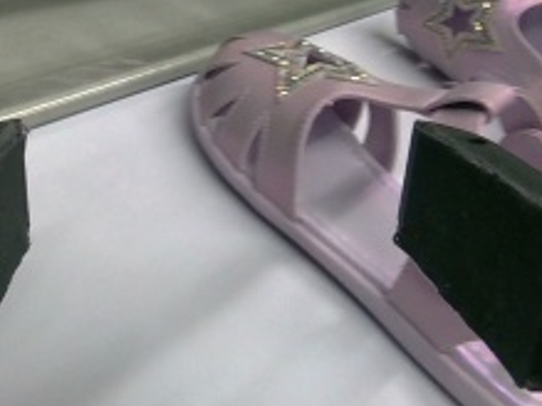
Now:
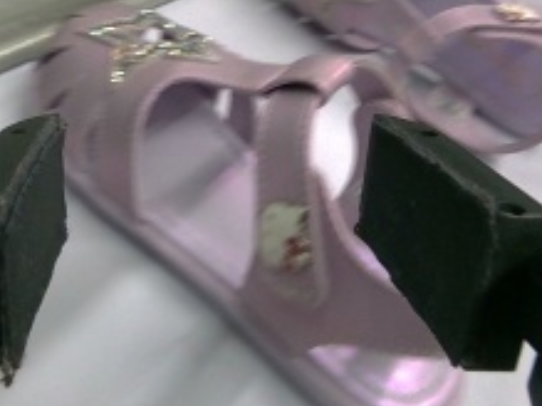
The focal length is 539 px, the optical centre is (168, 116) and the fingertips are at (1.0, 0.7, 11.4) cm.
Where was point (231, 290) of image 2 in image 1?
[380, 289]
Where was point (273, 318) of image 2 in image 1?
[420, 317]
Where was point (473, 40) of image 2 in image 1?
out of view
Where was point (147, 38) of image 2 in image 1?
[303, 62]
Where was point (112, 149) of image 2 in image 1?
[275, 153]
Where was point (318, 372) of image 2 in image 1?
[462, 370]
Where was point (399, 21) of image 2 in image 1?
[528, 70]
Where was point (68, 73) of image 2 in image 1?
[235, 85]
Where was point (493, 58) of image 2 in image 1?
out of view
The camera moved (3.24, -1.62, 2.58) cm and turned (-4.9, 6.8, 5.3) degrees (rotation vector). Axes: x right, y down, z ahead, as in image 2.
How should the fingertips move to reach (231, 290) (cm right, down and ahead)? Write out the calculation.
Same point in image 1: (380, 289)
Lens distortion: small
With the camera's turn undone = (380, 289) rotated by (4.9, -6.8, -5.3) degrees = (317, 218)
Shift in x = 317 - 231 = 86 px
Pixels from centre = 317 - 168 = 149 px
Depth = (focal length * move right - pixels from centre * move ahead) / shift = (539 * 3.24 - 149 * 2.58) / 86 = (1746.36 - 384.42) / 86 = 1361.94 / 86 = 15.8 cm
Right of the camera = (x - centre x) * depth / focal length = (231 - 168) * 15.8 / 539 = 1.8 cm
Down from the camera = (y - centre y) * depth / focal length = (290 - 116) * 15.8 / 539 = 5.1 cm
Offset = (right, down, depth) - fingertips = (1.8, 5.1, 15.8) - (1.0, 0.7, 11.4) = (0.8, 4.4, 4.4) cm
Between the fingers? no
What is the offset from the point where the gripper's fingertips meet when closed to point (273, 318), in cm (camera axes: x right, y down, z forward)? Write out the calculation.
Same point in image 1: (420, 317)
Lens distortion: small
With the camera's turn undone = (420, 317) rotated by (4.9, -6.8, -5.3) degrees = (355, 239)
Shift in x = 355 - 273 = 82 px
Pixels from centre = 355 - 168 = 187 px
Depth = (focal length * move right - pixels from centre * move ahead) / shift = (539 * 3.24 - 187 * 2.58) / 82 = (1746.36 - 482.46) / 82 = 1263.9 / 82 = 15.4 cm
Right of the camera = (x - centre x) * depth / focal length = (273 - 168) * 15.4 / 539 = 3.0 cm
Down from the camera = (y - centre y) * depth / focal length = (318 - 116) * 15.4 / 539 = 5.8 cm
Offset = (right, down, depth) - fingertips = (3.0, 5.8, 15.4) - (1.0, 0.7, 11.4) = (2.0, 5.1, 4.0) cm
Between the fingers? no
